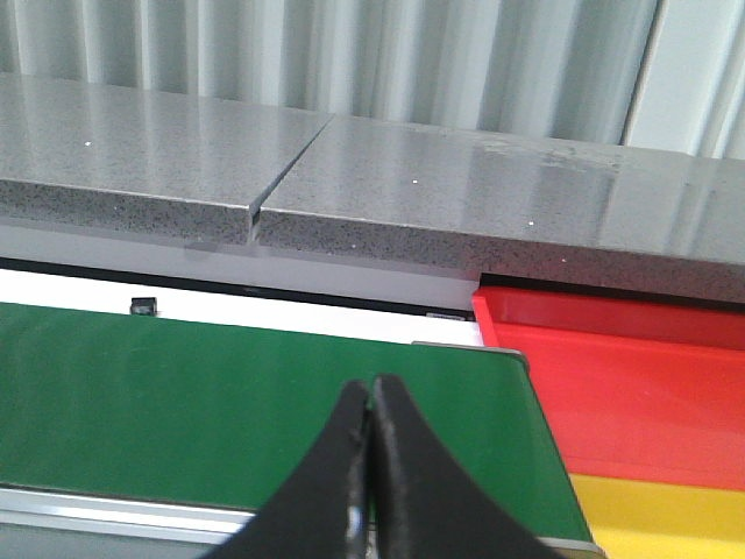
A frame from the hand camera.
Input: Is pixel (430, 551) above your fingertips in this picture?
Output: no
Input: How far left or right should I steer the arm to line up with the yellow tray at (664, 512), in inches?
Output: 6.7in right
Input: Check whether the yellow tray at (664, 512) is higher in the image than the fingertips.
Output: no
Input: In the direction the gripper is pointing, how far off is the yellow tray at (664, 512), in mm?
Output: 171mm
